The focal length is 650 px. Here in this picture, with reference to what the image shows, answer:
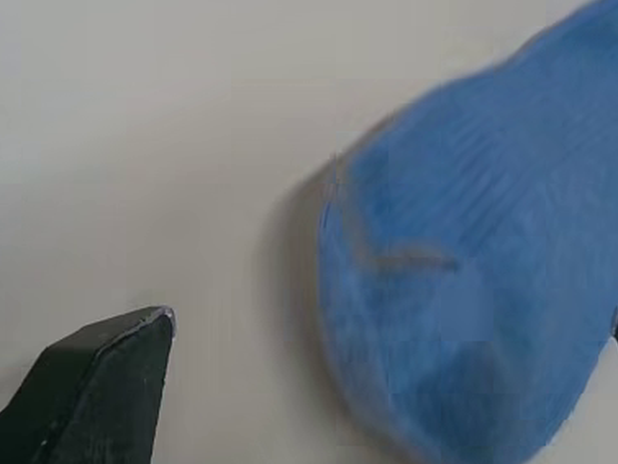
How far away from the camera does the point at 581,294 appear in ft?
0.54

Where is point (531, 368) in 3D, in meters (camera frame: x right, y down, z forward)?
(0.051, 0.031, 0.144)

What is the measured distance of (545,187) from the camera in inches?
7.02

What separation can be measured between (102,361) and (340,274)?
68 mm

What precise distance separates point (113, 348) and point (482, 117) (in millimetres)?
136

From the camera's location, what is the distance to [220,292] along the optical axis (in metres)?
0.13

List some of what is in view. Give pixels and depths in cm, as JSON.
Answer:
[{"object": "sock", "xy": [533, 264], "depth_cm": 16.1}]

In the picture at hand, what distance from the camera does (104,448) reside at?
0.235 feet

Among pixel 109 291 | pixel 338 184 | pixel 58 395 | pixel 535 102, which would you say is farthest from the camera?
pixel 535 102

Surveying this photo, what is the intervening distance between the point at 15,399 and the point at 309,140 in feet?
0.34

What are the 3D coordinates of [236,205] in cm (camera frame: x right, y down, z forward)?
(-1.5, -0.6, 14.1)

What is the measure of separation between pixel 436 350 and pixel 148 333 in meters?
0.07

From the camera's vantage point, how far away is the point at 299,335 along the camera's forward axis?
13.1cm

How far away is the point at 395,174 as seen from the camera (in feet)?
0.51

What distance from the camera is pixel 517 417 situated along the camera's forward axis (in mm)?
136

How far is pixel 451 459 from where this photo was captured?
0.419ft

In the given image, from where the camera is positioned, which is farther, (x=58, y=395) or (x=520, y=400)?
(x=520, y=400)

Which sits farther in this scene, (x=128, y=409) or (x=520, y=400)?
(x=520, y=400)
